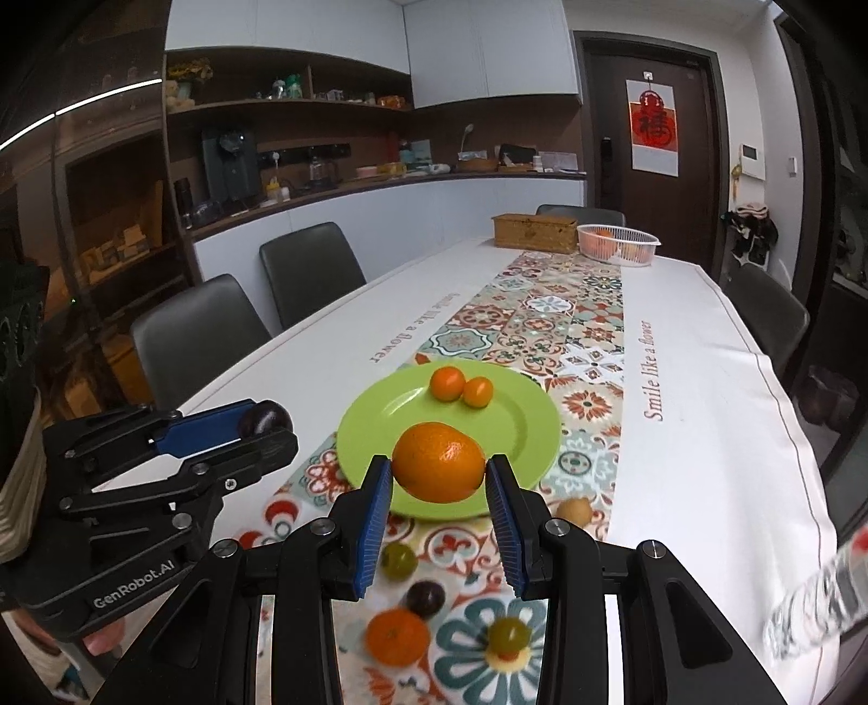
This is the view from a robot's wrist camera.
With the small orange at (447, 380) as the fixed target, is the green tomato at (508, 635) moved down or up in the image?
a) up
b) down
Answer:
a
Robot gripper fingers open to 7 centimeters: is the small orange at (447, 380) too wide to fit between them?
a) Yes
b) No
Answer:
b
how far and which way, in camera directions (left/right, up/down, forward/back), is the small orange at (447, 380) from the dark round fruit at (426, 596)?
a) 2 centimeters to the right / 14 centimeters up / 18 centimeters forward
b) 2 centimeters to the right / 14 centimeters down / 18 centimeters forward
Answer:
a
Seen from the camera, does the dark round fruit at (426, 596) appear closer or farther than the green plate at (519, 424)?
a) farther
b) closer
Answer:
b
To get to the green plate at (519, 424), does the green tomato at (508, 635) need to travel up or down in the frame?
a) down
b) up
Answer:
b
